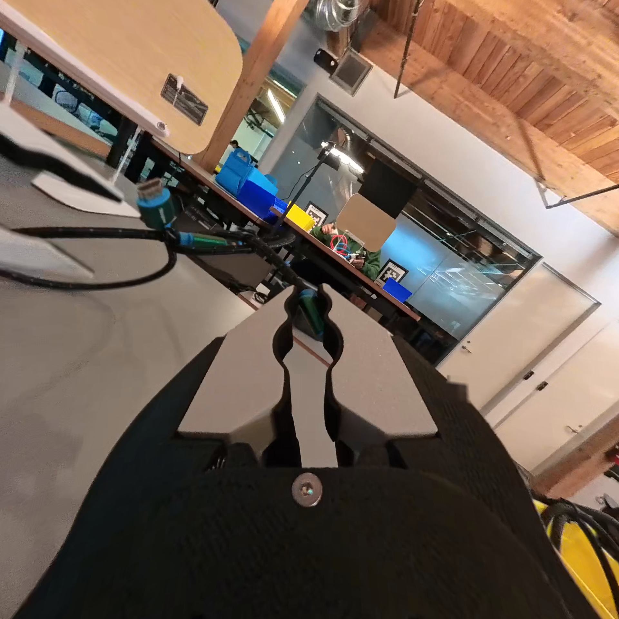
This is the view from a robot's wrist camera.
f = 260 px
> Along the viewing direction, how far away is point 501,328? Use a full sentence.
The distance between the lens and point 501,328 is 369 centimeters.
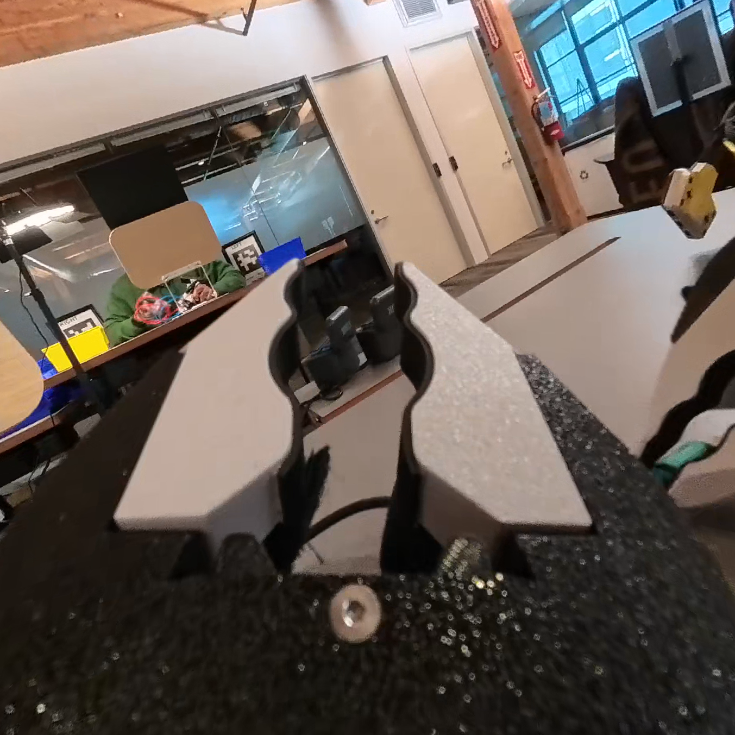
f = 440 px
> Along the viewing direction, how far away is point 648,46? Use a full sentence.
The distance between the lens and point 648,46 is 155 centimeters.
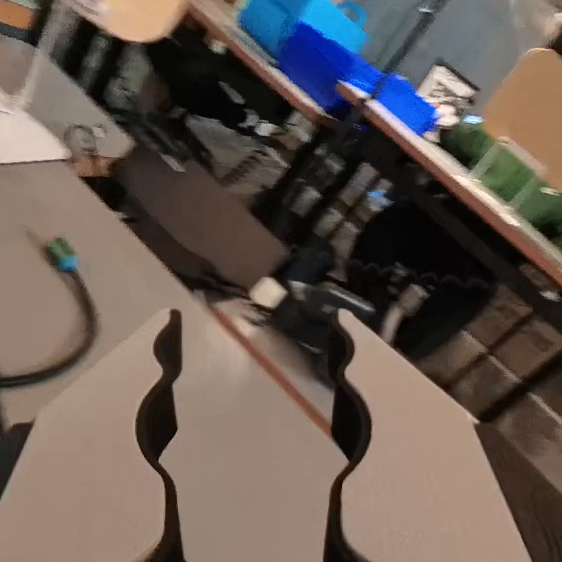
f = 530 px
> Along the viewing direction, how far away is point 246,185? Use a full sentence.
The distance between the lens and point 246,185 is 288 centimeters.
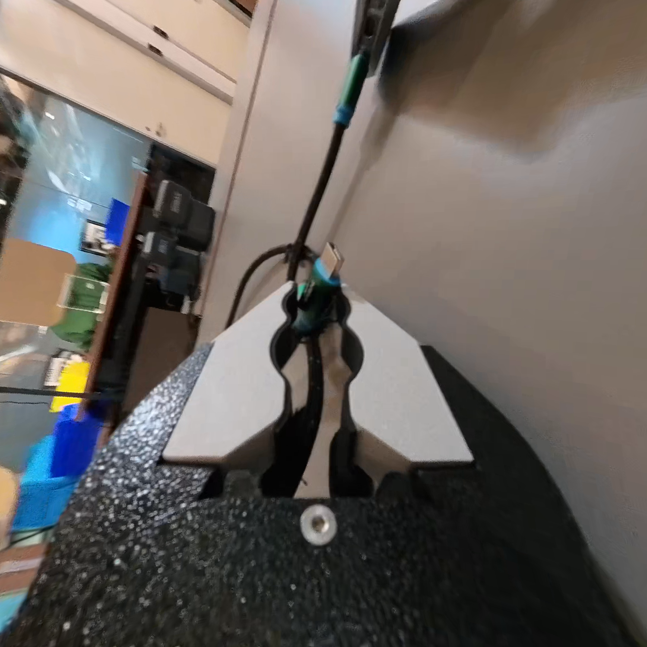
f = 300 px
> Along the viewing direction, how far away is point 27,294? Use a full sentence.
The distance between the lens and point 27,294 is 123 centimeters.
